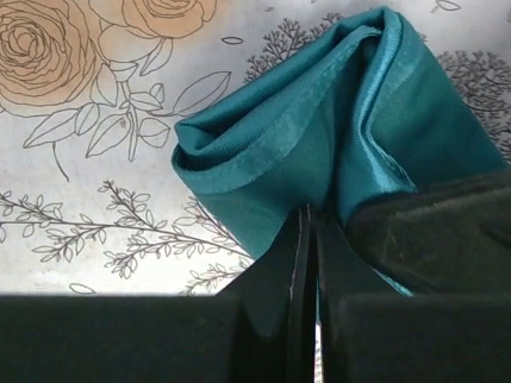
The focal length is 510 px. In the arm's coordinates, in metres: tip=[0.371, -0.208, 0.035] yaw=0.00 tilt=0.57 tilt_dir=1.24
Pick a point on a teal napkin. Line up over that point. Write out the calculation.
Teal napkin: at (349, 129)
Spot straight below the gripper: (301, 186)
Gap right in the picture ≈ 0.010 m
Gap up in the picture ≈ 0.025 m
Picture right, in the arm's axes = (cos(yaw), sin(yaw)) = (cos(0.00), sin(0.00)) = (1.000, 0.000)
Picture up, in the arm's axes = (-sin(yaw), cos(yaw)) = (0.000, 1.000)
Move = gap right * picture right + gap up * picture up = 0.010 * (1.000, 0.000) + 0.025 * (0.000, 1.000) = (0.010, 0.025) m
Goal = tip + move = (0.371, -0.208) + (0.010, 0.025) = (0.381, -0.183) m
Distance to move = sqrt(0.010^2 + 0.025^2) = 0.027 m
Lined up already (within 0.02 m)? 0.027 >= 0.02, so no
